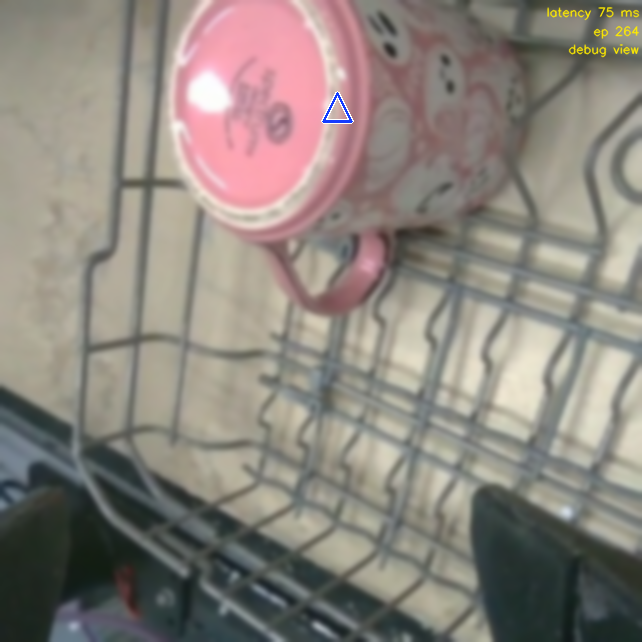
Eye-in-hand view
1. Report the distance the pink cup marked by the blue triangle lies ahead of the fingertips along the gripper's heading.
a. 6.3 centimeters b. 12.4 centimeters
b.
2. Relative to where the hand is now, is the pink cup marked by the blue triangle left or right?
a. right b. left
a.
